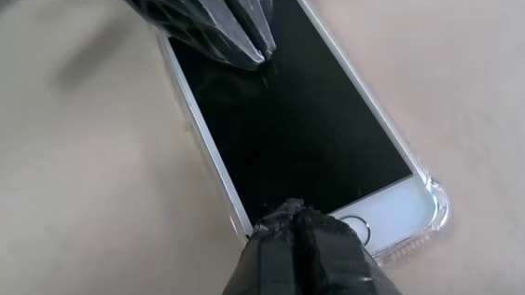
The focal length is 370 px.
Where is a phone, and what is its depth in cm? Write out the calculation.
Location: (294, 129)
Edge pixels: (215, 168), (374, 100)
Size in the image = sqrt((374 - 215)^2 + (168 - 100)^2) = 173 px
Actual size: about 5.6 cm
Distance from the camera = focal length * actual size / size in the image = 370 * 5.6 / 173 = 12.0 cm
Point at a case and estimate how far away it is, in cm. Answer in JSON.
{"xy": [195, 120], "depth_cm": 12.7}
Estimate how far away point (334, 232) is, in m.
0.077
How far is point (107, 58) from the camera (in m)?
0.145
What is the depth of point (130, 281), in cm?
11.8
